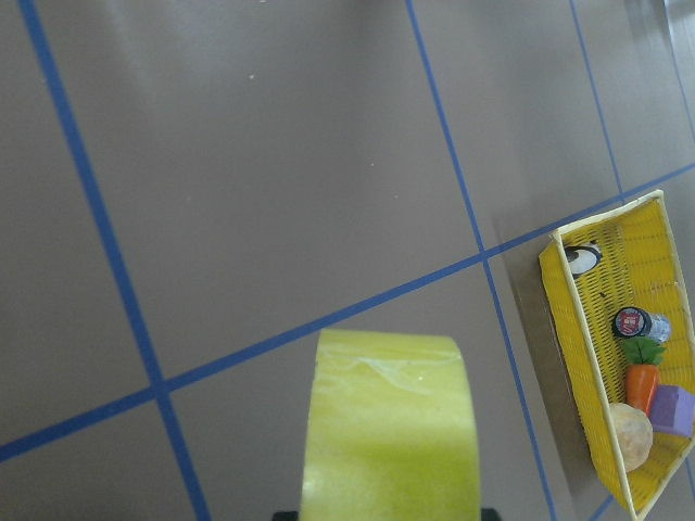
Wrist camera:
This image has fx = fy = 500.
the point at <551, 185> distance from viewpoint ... 71.6 cm
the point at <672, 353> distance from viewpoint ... 80.4 cm
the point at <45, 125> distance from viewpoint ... 34.0 cm
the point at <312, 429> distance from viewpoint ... 12.1 cm
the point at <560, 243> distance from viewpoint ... 62.8 cm
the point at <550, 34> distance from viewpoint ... 74.8 cm
